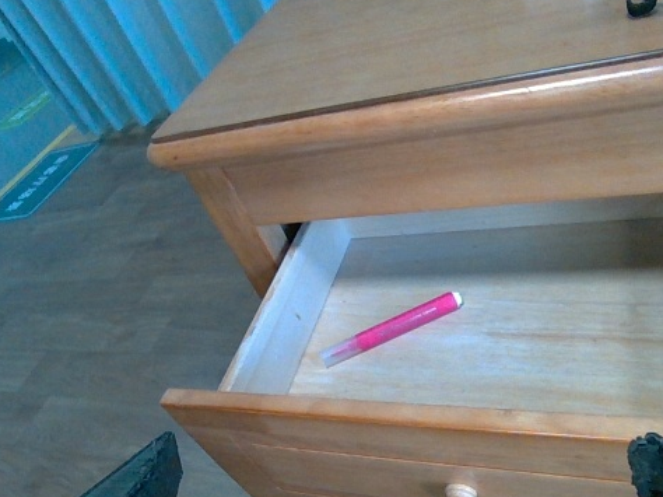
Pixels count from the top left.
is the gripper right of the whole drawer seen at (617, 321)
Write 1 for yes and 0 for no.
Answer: 0
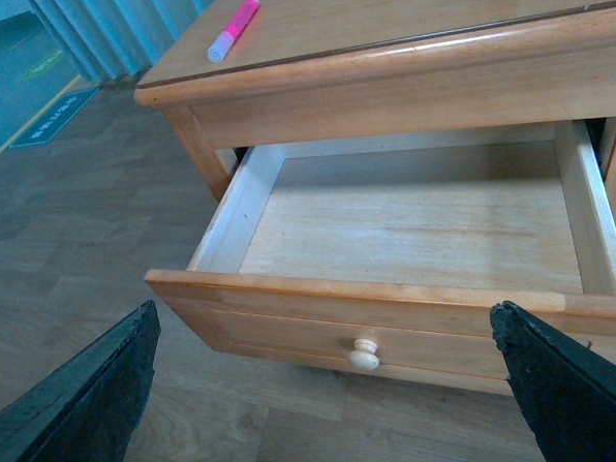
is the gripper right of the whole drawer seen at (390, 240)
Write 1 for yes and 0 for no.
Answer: 0
